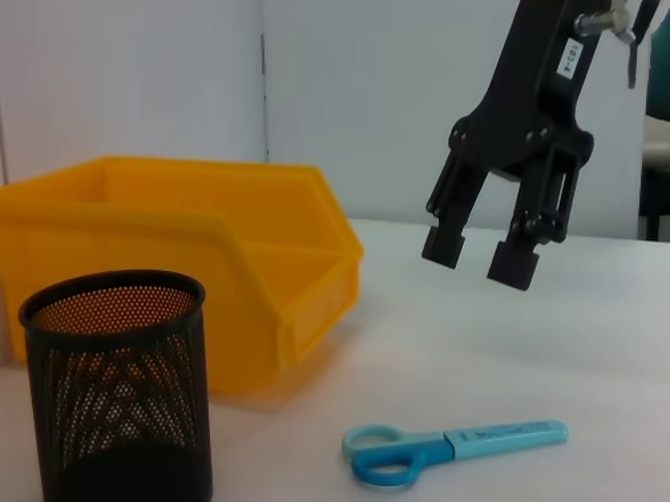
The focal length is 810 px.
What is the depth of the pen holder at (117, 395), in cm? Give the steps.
Physical span ≈ 7.6 cm
Edges: (31, 391), (207, 384)
Span in the image = √((207 - 31)² + (391 - 384)²) = 176 px
Distance from the camera = focal length × physical span / span in the image = 810 × 7.6 / 176 = 35.0 cm
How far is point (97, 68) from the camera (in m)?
0.63
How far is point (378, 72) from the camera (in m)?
0.87
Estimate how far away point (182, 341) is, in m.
0.36
